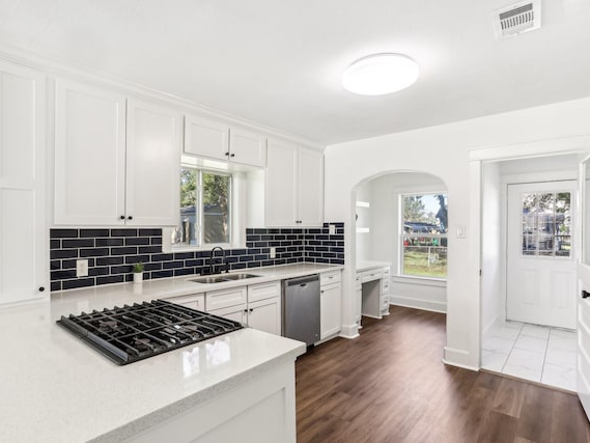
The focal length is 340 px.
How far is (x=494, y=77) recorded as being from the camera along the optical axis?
2.34m

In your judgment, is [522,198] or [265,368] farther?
[522,198]

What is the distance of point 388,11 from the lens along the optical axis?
1613 millimetres

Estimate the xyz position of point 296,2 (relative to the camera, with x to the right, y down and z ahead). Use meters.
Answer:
(0.00, -1.00, 1.55)

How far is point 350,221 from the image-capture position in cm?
415

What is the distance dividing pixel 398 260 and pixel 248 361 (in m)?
5.14

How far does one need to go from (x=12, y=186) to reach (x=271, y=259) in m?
2.68

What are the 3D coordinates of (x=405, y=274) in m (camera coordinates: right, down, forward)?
(1.91, 0.91, 5.88)

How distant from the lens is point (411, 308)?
5.64 meters

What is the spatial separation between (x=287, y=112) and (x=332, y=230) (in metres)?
1.72

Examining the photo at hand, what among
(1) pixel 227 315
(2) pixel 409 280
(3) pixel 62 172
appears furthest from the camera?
(2) pixel 409 280

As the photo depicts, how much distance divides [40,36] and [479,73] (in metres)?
2.64

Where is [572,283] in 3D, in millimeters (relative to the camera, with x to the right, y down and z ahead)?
(3546, 796, 4421)

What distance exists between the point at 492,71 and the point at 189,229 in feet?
9.21

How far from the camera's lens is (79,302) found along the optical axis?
200 cm

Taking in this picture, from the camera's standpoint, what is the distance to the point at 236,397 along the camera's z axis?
1.07m

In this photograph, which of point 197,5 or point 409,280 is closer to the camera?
point 197,5

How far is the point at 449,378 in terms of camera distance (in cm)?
307

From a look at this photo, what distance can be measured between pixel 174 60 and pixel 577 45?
7.65 feet

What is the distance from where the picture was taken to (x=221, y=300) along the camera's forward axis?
2762 millimetres

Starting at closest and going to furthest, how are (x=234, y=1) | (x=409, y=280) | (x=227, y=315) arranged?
(x=234, y=1) < (x=227, y=315) < (x=409, y=280)

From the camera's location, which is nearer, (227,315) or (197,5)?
(197,5)

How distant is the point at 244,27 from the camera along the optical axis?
1743mm
